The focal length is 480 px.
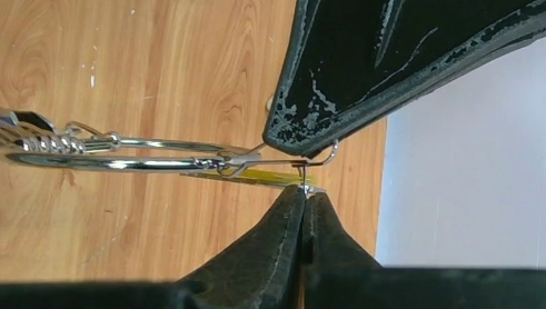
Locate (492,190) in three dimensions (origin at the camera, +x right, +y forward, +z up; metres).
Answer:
(0.318, 0.662, -0.053)

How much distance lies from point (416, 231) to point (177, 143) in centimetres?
44.8

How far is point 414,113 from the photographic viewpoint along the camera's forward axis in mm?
752

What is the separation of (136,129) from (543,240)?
1.755ft

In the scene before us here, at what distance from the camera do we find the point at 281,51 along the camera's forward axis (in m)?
0.559

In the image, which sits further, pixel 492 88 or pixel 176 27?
pixel 492 88

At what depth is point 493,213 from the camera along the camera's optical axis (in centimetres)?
65.8

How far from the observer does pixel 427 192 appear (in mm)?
723

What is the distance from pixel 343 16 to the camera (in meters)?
0.120

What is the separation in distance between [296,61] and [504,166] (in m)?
0.620

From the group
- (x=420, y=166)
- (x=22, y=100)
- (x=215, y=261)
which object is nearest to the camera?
(x=215, y=261)

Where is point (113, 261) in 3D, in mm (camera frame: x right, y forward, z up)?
(-130, 412, -88)

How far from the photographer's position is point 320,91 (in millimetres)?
126

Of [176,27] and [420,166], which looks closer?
[176,27]

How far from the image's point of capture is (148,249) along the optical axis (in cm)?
43.8

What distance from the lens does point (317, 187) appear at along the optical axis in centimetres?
58.0

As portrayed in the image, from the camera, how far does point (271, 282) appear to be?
0.264ft

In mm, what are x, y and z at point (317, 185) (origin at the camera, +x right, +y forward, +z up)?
(60, 627, -40)

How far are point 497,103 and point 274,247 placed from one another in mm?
665

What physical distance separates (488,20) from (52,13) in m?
0.342

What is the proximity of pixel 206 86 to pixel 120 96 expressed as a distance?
9.3 cm

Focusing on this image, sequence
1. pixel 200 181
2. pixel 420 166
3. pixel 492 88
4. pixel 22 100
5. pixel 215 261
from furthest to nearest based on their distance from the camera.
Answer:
pixel 420 166, pixel 492 88, pixel 200 181, pixel 22 100, pixel 215 261

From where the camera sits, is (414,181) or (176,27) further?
(414,181)
